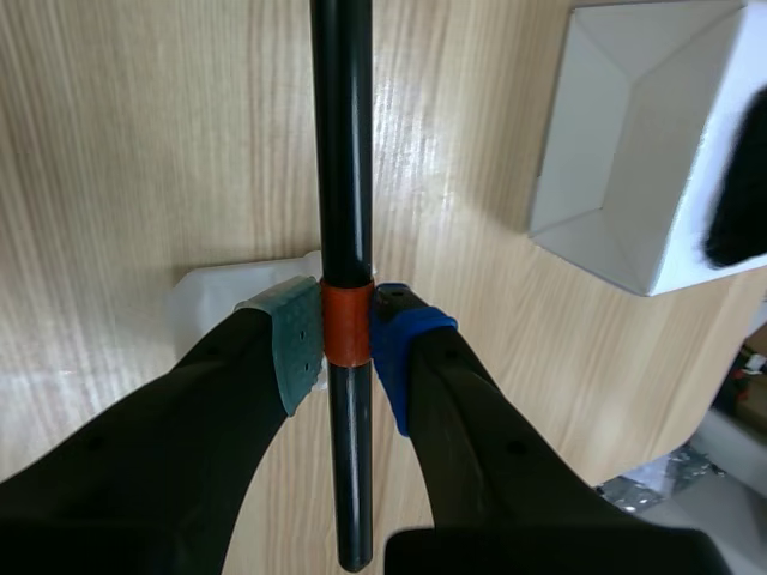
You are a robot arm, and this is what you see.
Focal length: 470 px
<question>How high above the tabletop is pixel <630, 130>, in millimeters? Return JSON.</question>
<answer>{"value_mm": 48}</answer>
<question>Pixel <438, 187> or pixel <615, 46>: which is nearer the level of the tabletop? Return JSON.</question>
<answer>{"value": "pixel <438, 187>"}</answer>
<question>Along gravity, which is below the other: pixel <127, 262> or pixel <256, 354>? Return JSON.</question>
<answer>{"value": "pixel <127, 262>"}</answer>
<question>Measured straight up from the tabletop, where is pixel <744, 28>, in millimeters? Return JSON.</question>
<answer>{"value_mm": 79}</answer>
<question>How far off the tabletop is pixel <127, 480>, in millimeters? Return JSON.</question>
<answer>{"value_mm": 141}</answer>
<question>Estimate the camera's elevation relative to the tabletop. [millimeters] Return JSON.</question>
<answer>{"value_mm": 187}</answer>
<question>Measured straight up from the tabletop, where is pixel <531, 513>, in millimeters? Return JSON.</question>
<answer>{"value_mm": 165}</answer>
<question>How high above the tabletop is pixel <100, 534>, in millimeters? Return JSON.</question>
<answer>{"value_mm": 152}</answer>
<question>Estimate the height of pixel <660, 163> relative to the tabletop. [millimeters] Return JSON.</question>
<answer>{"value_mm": 66}</answer>
